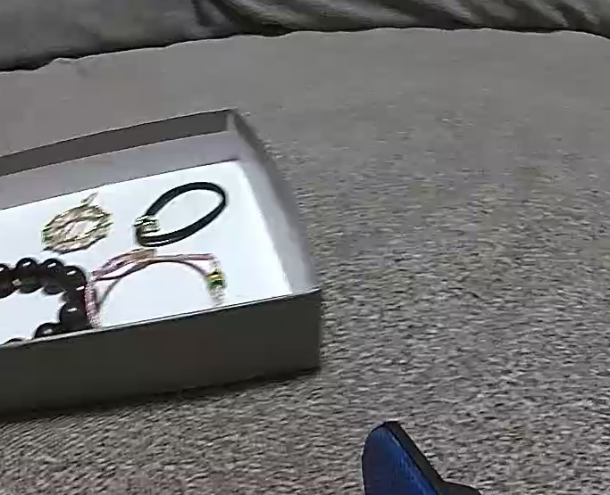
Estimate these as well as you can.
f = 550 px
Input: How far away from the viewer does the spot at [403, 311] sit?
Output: I'd say 230 mm.
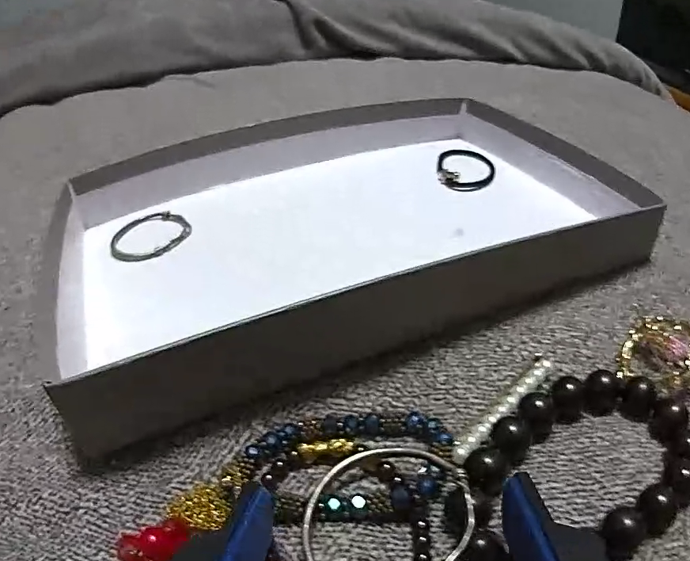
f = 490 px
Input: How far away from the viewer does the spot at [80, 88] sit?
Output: I'd say 587 mm.
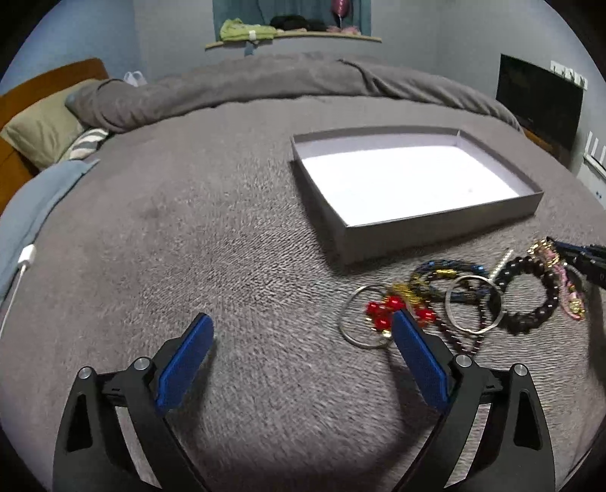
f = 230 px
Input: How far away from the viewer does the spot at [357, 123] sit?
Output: I'd say 386 mm.
